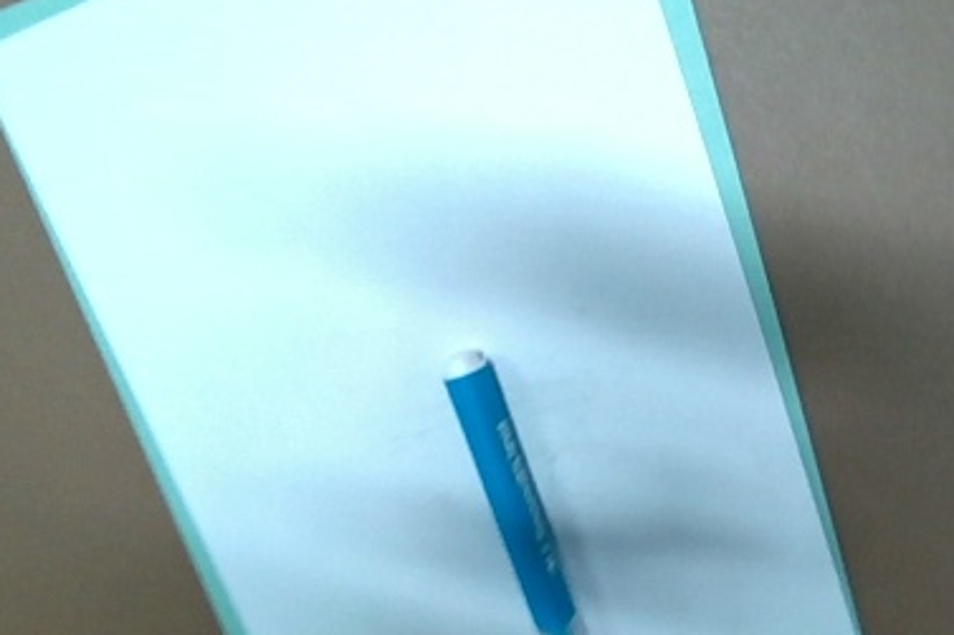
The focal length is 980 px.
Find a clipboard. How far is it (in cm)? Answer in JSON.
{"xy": [388, 122], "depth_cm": 30.5}
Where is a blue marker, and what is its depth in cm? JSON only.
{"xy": [471, 380], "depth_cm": 31.3}
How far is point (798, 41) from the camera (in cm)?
28.8
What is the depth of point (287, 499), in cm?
34.5
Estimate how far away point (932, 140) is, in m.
0.293
